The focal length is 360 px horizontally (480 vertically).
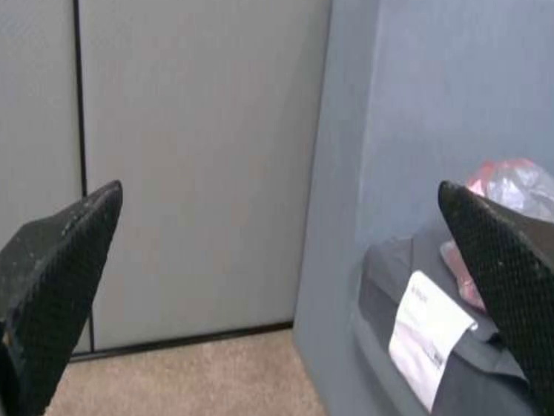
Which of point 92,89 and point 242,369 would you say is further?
point 242,369

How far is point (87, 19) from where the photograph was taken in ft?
1.63

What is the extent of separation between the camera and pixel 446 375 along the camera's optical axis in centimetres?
39.7

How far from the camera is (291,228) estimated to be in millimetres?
761

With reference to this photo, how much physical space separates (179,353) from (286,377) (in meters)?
0.22

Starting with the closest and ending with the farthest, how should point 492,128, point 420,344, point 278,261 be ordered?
point 420,344
point 492,128
point 278,261

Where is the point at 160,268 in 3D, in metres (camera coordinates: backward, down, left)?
(-0.685, 0.086, 0.223)

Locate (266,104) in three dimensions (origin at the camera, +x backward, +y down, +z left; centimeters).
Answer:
(-64.6, -13.9, 1.9)

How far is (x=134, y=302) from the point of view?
0.69 m

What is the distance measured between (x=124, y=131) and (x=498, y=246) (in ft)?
1.88

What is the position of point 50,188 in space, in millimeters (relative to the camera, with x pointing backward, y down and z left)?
(-560, -24, 367)

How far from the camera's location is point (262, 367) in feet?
2.50

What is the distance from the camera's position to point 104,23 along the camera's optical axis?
507 millimetres

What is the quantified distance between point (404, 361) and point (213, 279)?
0.40 meters

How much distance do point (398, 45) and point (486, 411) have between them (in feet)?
1.11

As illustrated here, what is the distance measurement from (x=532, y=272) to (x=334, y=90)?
570 mm

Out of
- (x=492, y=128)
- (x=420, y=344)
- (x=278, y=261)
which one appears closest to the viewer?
(x=420, y=344)

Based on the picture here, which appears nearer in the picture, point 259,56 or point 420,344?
point 420,344

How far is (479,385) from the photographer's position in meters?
0.37

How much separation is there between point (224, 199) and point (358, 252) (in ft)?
0.84

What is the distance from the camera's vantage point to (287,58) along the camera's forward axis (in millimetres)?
629

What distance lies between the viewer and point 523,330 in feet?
0.30
